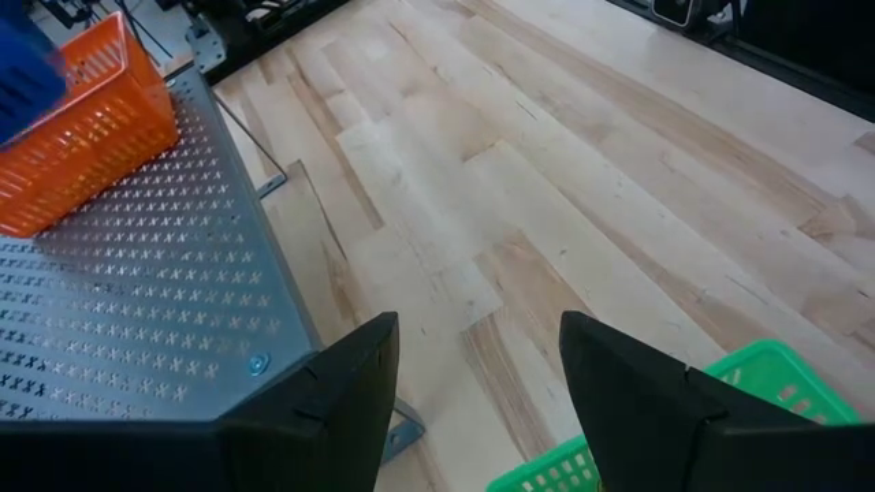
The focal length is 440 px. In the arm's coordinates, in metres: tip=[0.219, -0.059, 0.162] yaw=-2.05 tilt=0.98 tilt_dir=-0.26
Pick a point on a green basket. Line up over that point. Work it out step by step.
Green basket: at (763, 369)
Going straight down, the gripper lands at: (559, 453)
Error right in the image ≈ 0.101 m
Error up in the image ≈ 0.023 m
Image right, in the arm's axes = (cos(yaw), sin(yaw)) = (cos(-2.05), sin(-2.05)) = (-0.461, -0.887)
Image up, in the arm's axes = (-sin(yaw), cos(yaw)) = (0.887, -0.461)
Move = error right * image right + error up * image up = 0.101 * (-0.461, -0.887) + 0.023 * (0.887, -0.461) = (-0.026, -0.100) m
Target = tip + move = (0.219, -0.059) + (-0.026, -0.100) = (0.193, -0.159) m
Distance to move = sqrt((-0.026)^2 + (-0.100)^2) = 0.103 m
Lined up already (within 0.02 m)? 0.103 >= 0.02, so no
